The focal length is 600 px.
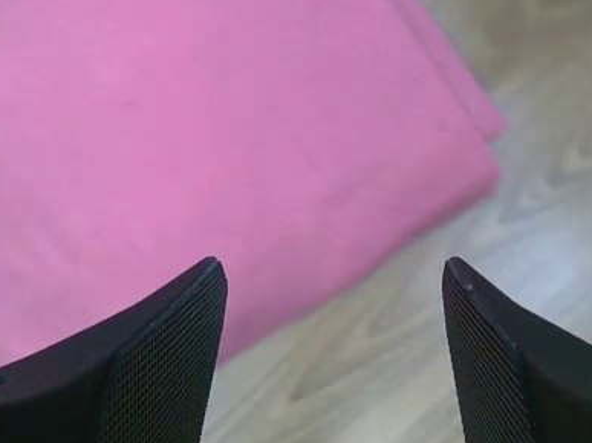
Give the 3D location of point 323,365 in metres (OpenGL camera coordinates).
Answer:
(0.013, -0.065, -0.274)

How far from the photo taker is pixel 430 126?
10.02 inches

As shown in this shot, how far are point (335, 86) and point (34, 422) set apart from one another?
0.211 metres

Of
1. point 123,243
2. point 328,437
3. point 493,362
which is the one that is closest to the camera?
point 493,362

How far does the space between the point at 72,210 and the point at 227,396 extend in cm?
10.5

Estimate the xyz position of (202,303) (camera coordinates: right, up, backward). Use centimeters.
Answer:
(-2.0, -1.8, -13.4)

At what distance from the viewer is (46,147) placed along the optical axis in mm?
258

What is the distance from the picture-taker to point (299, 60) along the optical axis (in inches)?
10.25

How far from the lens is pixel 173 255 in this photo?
253 mm

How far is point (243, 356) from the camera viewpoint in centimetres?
27.5

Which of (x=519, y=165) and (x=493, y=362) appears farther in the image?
(x=519, y=165)

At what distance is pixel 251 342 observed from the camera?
0.902 feet

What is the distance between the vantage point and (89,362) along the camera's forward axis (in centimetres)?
8.9

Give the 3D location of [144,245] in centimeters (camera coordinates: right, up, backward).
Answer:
(-6.1, -0.9, -25.2)

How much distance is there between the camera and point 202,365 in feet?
0.441

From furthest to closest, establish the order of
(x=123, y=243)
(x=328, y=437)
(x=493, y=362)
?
(x=328, y=437)
(x=123, y=243)
(x=493, y=362)

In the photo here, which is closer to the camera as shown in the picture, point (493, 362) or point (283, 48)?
point (493, 362)

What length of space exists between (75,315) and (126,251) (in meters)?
0.034

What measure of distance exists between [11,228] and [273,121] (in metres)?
0.120

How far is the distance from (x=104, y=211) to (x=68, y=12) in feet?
0.287

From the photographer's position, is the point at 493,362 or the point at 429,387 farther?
the point at 429,387

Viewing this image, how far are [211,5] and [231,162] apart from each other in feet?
0.231

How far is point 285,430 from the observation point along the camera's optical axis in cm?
27.4
